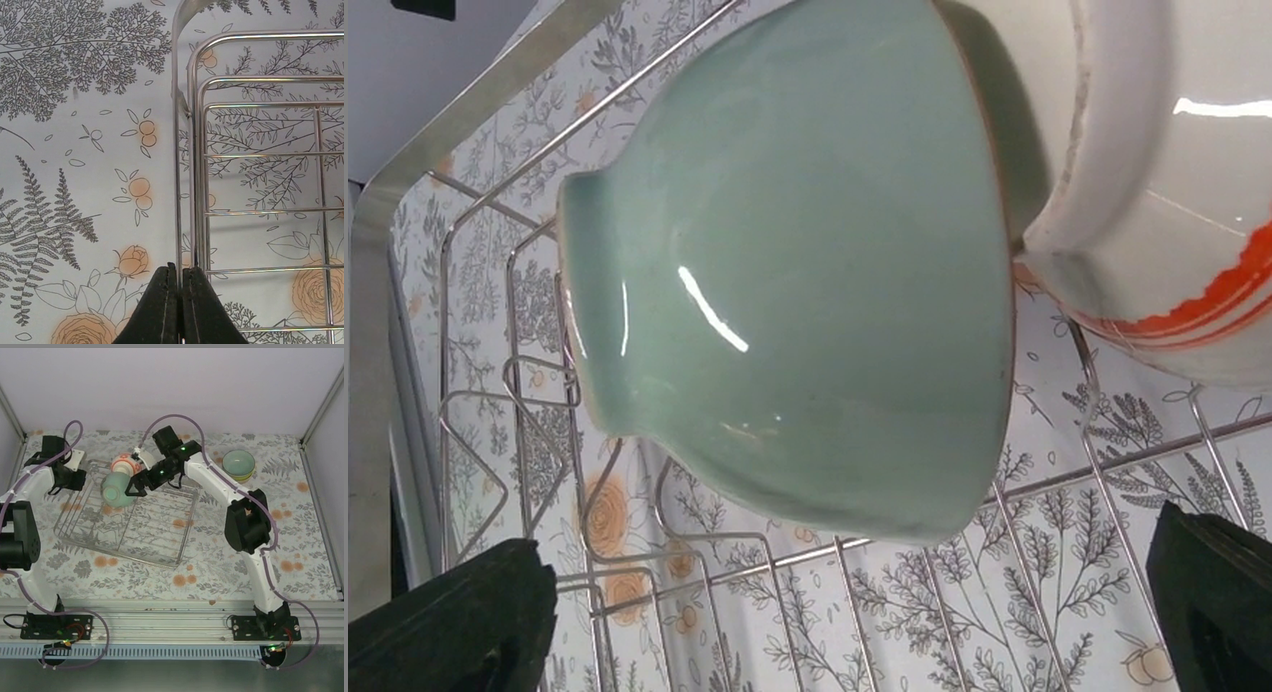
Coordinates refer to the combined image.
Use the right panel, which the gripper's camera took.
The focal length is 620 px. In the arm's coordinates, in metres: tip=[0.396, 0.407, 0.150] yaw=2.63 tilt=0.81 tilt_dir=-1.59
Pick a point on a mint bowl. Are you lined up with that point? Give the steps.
Mint bowl: pixel (798, 274)
Going straight down, the gripper lands at: (1035, 536)
Error right in the image ≈ 0.003 m
Error up in the image ≈ 0.042 m
Image right, in the arm's axes = (cos(yaw), sin(yaw)) = (cos(2.63), sin(2.63)) = (-0.872, 0.490)
Image up, in the arm's axes = (-sin(yaw), cos(yaw)) = (-0.490, -0.872)
Move = error right × image right + error up × image up = 0.003 × (-0.872, 0.490) + 0.042 × (-0.490, -0.872) = (-0.023, -0.035) m
Goal = tip + move = (0.396, 0.407) + (-0.023, -0.035) = (0.373, 0.372) m
Length of the move = √((-0.023)² + (-0.035)²) = 0.042 m
Lined up (within 0.02 m)? 0.042 ≥ 0.02, so no
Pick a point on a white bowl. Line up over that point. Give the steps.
White bowl: pixel (1261, 188)
Going straight down, the gripper lands at: (1035, 536)
Error right in the image ≈ 0.059 m
Error up in the image ≈ 0.044 m
Image right, in the arm's axes = (cos(yaw), sin(yaw)) = (cos(2.63), sin(2.63)) = (-0.872, 0.490)
Image up, in the arm's axes = (-sin(yaw), cos(yaw)) = (-0.490, -0.872)
Move = error right × image right + error up × image up = 0.059 × (-0.872, 0.490) + 0.044 × (-0.490, -0.872) = (-0.073, -0.009) m
Goal = tip + move = (0.396, 0.407) + (-0.073, -0.009) = (0.323, 0.398) m
Length of the move = √((-0.073)² + (-0.009)²) = 0.074 m
Already lined up (within 0.02 m)? 0.074 ≥ 0.02, so no
